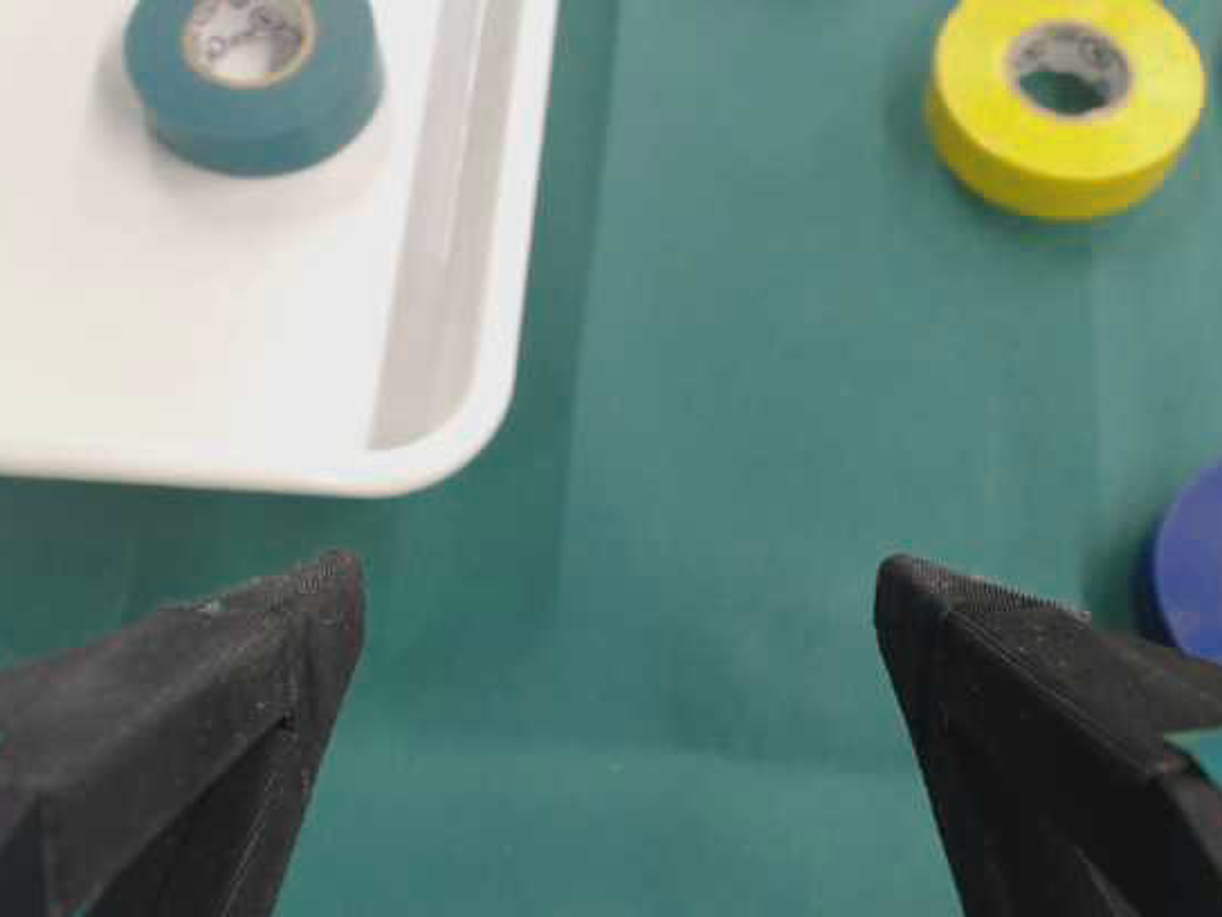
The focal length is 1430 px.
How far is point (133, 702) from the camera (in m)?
0.108
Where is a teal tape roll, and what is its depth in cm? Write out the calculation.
Location: (257, 88)
Opposite edges: (135, 87), (382, 87)
Apparent size = 382 - 135 = 247 px
Real size: about 6.8 cm
Distance from the camera = focal length * real size / apparent size = 1430 * 6.8 / 247 = 39.4 cm
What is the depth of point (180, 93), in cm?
39.3
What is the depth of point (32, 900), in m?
0.089
